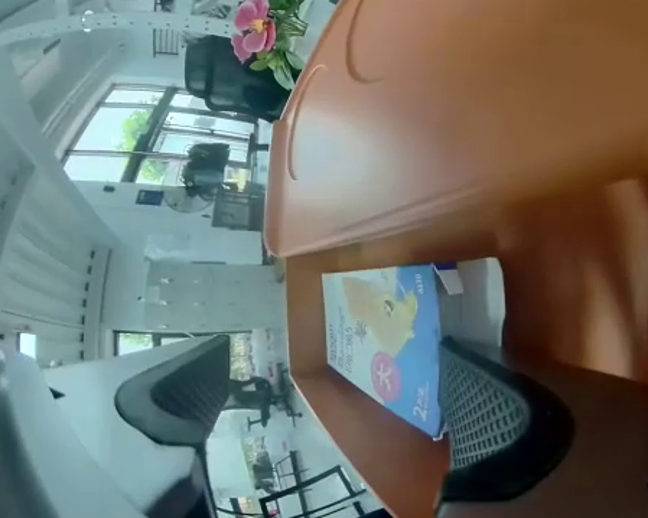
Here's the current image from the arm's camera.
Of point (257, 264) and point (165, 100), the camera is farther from point (165, 100).
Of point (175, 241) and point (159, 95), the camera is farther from point (159, 95).
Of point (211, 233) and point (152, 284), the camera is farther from point (211, 233).
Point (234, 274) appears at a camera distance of 9.8 feet.
